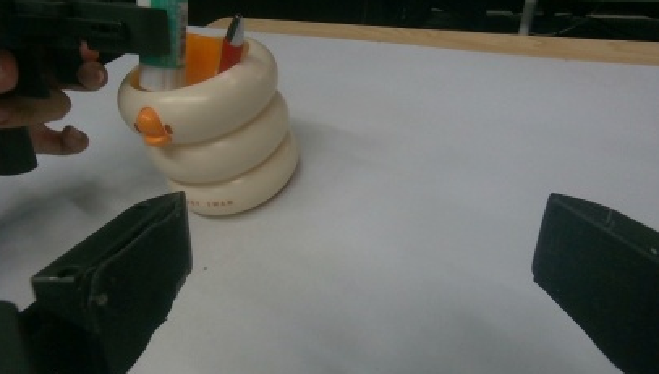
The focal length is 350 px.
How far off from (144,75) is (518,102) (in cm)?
28.7

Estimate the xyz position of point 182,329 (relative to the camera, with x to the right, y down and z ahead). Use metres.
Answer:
(-0.083, 0.080, 0.197)

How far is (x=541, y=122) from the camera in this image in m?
0.28

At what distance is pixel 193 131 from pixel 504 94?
26.5 cm

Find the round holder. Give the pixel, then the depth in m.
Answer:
[217, 125], 0.201 m

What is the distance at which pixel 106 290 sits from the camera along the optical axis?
55 millimetres

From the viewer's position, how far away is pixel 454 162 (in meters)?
0.26

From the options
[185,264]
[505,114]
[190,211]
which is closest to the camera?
[185,264]

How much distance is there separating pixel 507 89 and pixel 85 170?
401 millimetres

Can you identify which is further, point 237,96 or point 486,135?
point 486,135

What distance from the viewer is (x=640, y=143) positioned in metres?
0.25

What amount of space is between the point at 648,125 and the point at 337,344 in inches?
10.70

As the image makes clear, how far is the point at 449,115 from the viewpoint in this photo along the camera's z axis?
303mm

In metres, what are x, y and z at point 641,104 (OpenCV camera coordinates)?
(0.243, -0.064, 0.275)

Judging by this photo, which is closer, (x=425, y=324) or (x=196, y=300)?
(x=425, y=324)

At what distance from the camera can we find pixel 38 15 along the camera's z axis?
0.16m

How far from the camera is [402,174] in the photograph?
0.26 meters

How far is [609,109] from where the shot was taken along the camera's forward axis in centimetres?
27.7
